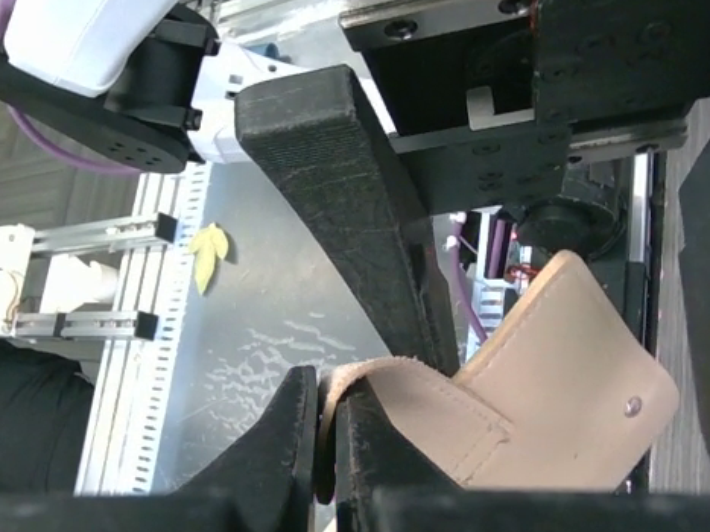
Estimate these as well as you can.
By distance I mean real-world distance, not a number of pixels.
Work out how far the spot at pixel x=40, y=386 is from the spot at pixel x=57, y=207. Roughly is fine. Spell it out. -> one hundred seventy-six centimetres
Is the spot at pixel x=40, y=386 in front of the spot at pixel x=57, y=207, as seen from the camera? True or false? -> true
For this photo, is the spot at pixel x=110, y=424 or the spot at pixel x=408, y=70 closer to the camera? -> the spot at pixel x=408, y=70
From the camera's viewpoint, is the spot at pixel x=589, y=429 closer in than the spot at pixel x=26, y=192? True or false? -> true
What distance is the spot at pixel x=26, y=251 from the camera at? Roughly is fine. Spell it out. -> eighty-six centimetres
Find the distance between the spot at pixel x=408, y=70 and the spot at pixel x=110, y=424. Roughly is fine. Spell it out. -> sixty-nine centimetres
